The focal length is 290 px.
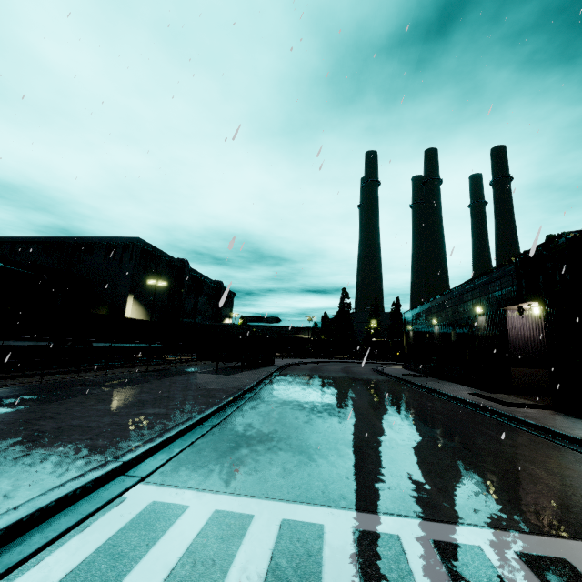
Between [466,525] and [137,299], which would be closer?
[466,525]

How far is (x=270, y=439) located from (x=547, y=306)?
14755mm

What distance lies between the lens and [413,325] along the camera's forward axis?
37.9 meters

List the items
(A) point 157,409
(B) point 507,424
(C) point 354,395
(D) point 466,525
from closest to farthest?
(D) point 466,525 < (A) point 157,409 < (B) point 507,424 < (C) point 354,395

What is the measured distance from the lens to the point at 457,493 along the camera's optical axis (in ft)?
17.9

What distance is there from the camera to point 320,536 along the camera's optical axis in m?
4.00

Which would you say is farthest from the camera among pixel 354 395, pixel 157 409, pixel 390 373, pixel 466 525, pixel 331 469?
pixel 390 373

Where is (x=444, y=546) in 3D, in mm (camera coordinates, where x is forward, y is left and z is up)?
(3945, -2077, -3458)

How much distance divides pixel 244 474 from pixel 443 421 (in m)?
8.86

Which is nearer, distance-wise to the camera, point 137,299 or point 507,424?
point 507,424

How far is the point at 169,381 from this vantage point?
1619 cm

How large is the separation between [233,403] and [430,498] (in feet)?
28.2

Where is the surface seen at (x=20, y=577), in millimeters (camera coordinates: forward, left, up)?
(3068, 2853, -3025)

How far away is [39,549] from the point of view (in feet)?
11.2

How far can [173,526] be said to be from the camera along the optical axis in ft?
13.3

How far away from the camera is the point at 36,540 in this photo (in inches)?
139

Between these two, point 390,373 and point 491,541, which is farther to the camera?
point 390,373

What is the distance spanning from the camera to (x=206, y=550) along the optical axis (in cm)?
362

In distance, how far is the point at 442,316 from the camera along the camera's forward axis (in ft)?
91.8

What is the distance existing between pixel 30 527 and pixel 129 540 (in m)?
1.27

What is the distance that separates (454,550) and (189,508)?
379 centimetres

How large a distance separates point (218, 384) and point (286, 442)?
927cm

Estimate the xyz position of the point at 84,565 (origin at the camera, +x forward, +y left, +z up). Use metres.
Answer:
(3.29, 2.34, -3.10)
